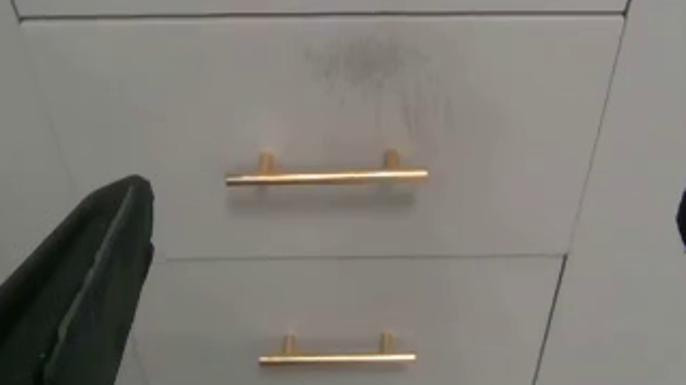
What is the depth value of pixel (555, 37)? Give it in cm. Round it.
47 centimeters

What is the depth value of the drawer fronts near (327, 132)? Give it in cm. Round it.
53 centimeters

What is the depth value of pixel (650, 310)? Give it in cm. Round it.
67 centimeters

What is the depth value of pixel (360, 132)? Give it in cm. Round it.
53 centimeters

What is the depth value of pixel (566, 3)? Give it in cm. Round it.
46 centimeters

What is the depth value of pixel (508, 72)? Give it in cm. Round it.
49 centimeters

